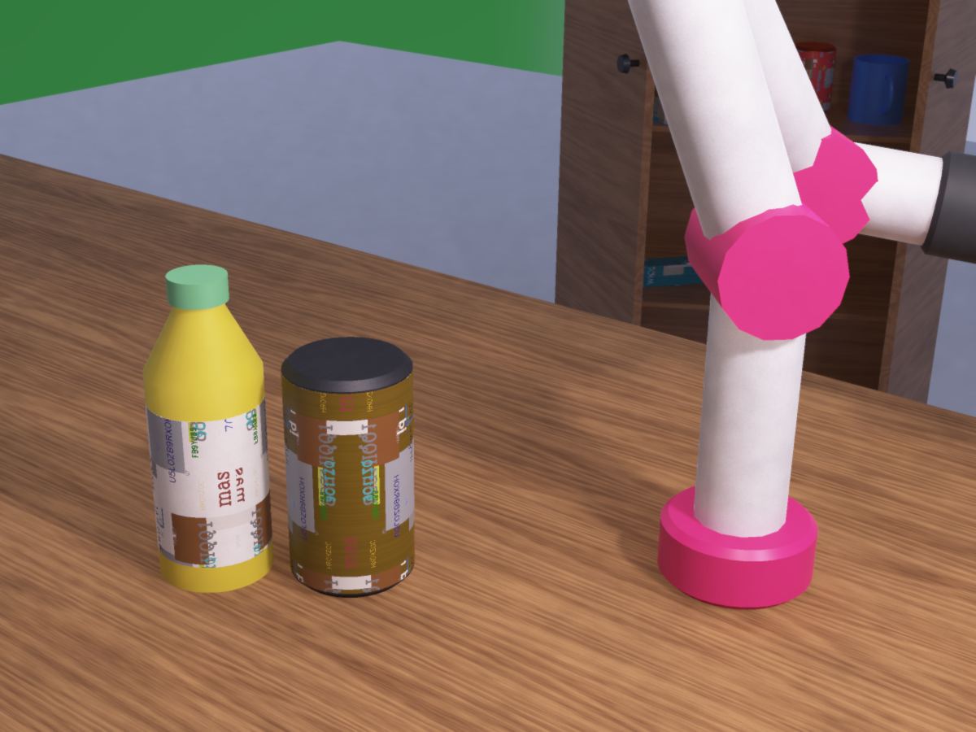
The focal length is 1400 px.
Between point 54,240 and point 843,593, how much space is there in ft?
2.69

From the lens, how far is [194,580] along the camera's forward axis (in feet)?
2.37

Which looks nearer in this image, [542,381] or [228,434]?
[228,434]

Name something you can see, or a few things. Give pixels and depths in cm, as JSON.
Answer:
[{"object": "bottle", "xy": [207, 440], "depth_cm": 69.0}]

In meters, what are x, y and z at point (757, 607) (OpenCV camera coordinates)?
(0.138, 0.124, 0.713)

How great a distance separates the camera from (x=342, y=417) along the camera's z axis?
67.7 centimetres

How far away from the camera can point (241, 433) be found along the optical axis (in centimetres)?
69.8

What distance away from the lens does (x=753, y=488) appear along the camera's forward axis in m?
0.70

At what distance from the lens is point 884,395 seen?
0.97 metres

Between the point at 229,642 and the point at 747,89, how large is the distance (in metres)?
0.36

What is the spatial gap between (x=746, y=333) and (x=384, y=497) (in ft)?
0.65

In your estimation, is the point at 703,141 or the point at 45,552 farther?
the point at 45,552

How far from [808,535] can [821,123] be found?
0.706 ft

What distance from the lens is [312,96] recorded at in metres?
5.39

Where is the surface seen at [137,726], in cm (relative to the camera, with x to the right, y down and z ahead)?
(-15.6, 16.1, 62.2)

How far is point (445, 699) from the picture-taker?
0.64m

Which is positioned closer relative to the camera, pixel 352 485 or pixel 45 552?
pixel 352 485

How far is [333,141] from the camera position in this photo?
4722 mm
